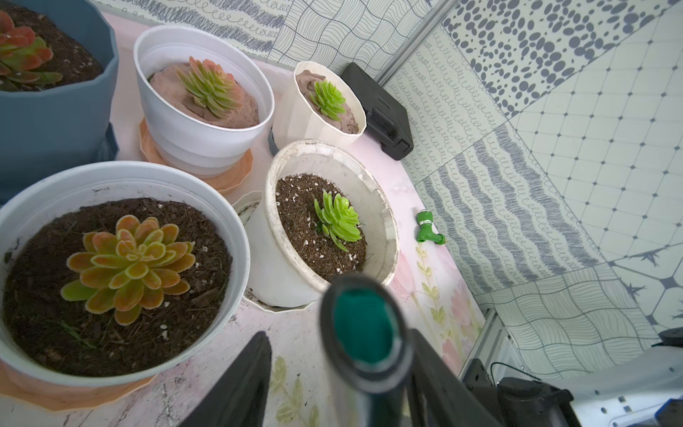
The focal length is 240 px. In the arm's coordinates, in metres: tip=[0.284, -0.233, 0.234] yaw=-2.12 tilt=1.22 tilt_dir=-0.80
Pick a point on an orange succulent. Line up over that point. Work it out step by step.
Orange succulent: at (128, 255)
Going straight down, the gripper lands at: (211, 384)
Offset right in the picture ≈ -0.090 m
Offset up in the picture ≈ 0.049 m
Picture right, in the arm's axes = (cos(yaw), sin(yaw)) = (cos(-2.12), sin(-2.12)) = (-0.522, -0.853)
Picture up, in the arm's axes = (-sin(yaw), cos(yaw)) = (0.853, -0.522)
Move = offset right × picture right + offset up × picture up = -0.090 × (-0.522, -0.853) + 0.049 × (0.853, -0.522) = (0.089, 0.051) m
Goal = tip + move = (0.284, -0.233) + (0.089, 0.051) = (0.373, -0.182) m
Distance to move = √(0.089² + 0.051²) = 0.103 m
Lined up already (within 0.02 m)? 0.103 ≥ 0.02, so no
